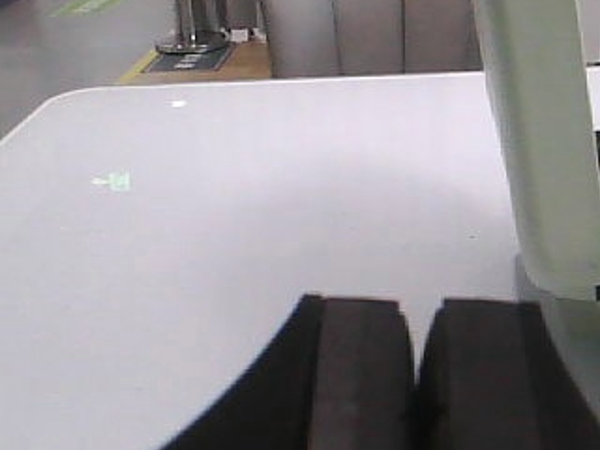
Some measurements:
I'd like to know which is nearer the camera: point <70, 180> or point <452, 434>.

point <452, 434>

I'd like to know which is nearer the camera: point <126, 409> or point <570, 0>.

point <570, 0>

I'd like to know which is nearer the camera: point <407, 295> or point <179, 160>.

point <407, 295>

